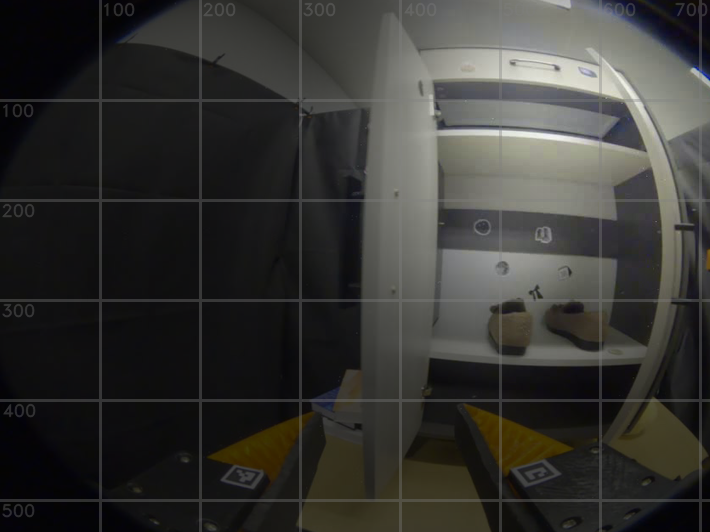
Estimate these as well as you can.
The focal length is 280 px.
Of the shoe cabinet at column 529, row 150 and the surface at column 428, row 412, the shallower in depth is the shoe cabinet at column 529, row 150.
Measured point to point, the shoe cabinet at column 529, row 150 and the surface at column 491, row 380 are 0.774m apart.
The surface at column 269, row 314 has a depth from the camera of 1.156m.
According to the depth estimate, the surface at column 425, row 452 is 0.555m from the camera.
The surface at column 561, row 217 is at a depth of 0.592m.
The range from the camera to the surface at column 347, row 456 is 0.598m.
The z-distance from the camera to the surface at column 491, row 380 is 0.728m.
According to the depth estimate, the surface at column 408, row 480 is 0.453m from the camera.
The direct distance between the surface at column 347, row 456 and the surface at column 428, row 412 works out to 0.286m.
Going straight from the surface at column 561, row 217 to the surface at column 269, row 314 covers 1.191m.
